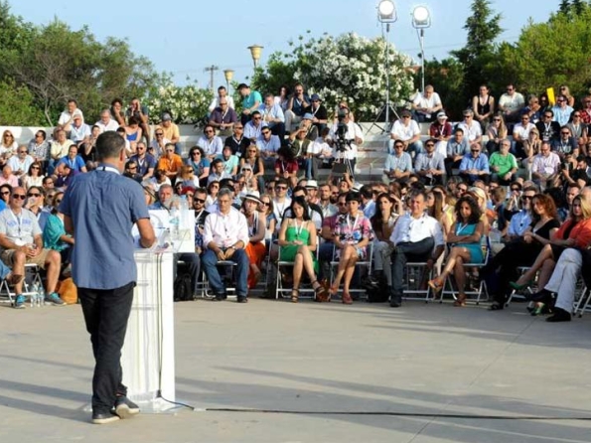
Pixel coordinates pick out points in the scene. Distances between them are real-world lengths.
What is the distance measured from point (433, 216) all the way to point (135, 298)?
829 centimetres

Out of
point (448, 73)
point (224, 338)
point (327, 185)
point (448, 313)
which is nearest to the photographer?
point (224, 338)

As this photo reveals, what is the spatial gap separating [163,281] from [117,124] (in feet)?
50.1

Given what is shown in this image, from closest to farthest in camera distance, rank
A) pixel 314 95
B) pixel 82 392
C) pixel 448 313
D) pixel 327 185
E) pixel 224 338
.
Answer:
1. pixel 82 392
2. pixel 224 338
3. pixel 448 313
4. pixel 327 185
5. pixel 314 95

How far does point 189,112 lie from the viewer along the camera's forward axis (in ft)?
87.4

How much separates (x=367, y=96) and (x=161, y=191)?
1072 cm

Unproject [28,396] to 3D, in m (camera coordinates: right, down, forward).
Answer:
(-1.83, 1.20, 8.48)

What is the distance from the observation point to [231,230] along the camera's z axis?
52.0ft

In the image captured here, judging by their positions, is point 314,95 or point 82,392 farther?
point 314,95

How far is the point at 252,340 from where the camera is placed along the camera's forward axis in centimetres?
1153

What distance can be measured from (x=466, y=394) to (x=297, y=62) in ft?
73.0

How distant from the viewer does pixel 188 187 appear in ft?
62.3

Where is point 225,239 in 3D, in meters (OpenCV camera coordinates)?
(-0.88, 0.23, 15.81)

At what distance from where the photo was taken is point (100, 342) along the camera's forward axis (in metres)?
7.63

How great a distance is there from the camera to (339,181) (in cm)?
1864

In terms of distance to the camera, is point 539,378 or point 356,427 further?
point 539,378

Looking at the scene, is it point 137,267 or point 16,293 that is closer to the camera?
point 137,267

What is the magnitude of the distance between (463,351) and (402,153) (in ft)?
34.1

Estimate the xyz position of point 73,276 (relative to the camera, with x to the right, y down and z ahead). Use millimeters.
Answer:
(-1357, 338, 7594)

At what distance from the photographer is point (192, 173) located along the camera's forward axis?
1977cm

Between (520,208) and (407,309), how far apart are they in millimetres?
3409

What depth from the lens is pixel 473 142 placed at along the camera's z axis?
815 inches

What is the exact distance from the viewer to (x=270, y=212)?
16965mm
